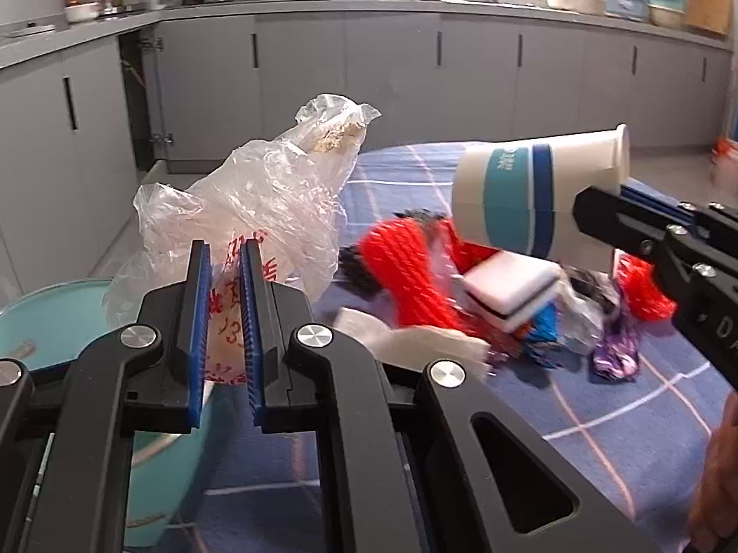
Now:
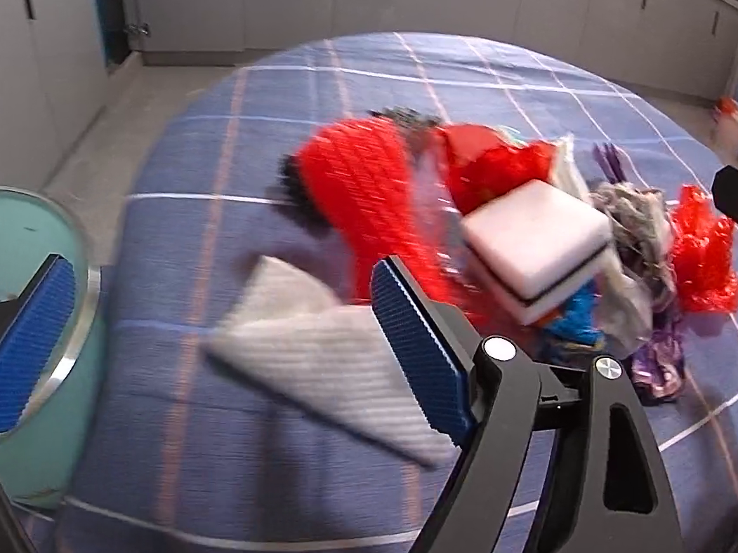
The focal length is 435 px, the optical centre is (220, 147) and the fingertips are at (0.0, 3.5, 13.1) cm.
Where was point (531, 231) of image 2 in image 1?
[505, 277]
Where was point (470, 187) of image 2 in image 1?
[467, 256]
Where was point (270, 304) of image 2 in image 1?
[351, 332]
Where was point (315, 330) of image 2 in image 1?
[380, 342]
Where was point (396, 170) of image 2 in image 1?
[420, 248]
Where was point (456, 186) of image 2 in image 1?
[457, 257]
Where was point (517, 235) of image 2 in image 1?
[496, 281]
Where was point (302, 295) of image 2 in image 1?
[368, 326]
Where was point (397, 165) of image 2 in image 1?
[420, 246]
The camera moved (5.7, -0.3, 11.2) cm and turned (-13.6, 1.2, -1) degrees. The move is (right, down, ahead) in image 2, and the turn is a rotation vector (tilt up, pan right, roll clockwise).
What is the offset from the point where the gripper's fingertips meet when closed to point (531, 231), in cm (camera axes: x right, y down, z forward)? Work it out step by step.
Same point in image 1: (505, 277)
Lens distortion: too large to triangulate
Depth ≈ 14.6 cm
Right of the camera ≈ 13.1 cm
Down from the camera ≈ 3.5 cm
Offset = (right, down, depth) - fingertips = (13.1, 3.5, 14.6) - (0.0, 3.5, 13.1) = (13.1, 0.0, 1.5) cm
Between the fingers? no
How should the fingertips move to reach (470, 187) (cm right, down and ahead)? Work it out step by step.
Same point in image 1: (467, 256)
Lens distortion: too large to triangulate
Depth ≈ 20.4 cm
Right of the camera ≈ 13.4 cm
Down from the camera ≈ 2.1 cm
Offset = (right, down, depth) - fingertips = (13.4, 2.1, 20.4) - (0.0, 3.5, 13.1) = (13.4, -1.4, 7.3) cm
Between the fingers? no
